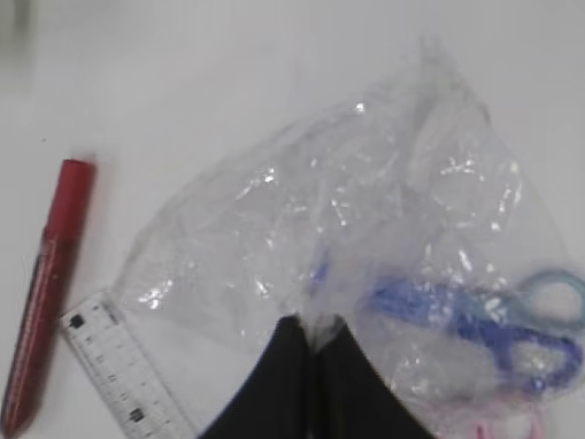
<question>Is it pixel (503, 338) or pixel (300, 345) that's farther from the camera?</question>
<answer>Pixel (503, 338).</answer>
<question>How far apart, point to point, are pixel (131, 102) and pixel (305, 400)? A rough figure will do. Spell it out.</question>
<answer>Eighteen centimetres.</answer>
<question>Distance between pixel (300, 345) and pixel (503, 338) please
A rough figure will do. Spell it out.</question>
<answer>Sixteen centimetres.</answer>
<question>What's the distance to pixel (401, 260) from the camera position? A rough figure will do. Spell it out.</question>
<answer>Twenty-four centimetres.</answer>
